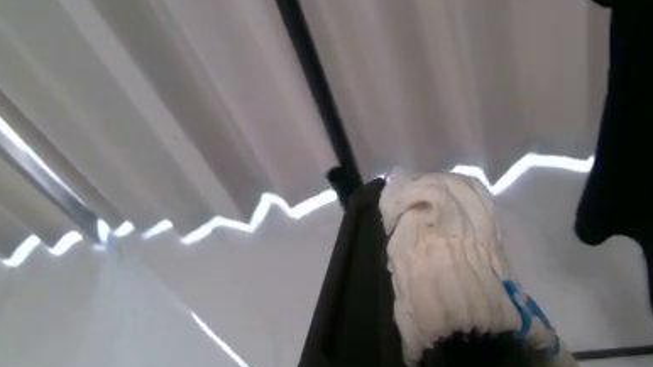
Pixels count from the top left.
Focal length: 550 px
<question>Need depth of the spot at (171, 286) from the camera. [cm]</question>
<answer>160 cm</answer>
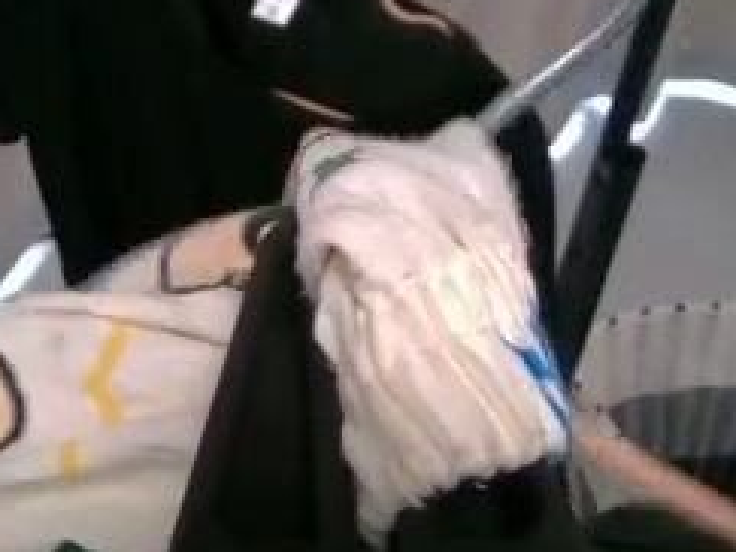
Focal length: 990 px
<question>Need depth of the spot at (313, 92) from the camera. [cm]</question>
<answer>53 cm</answer>
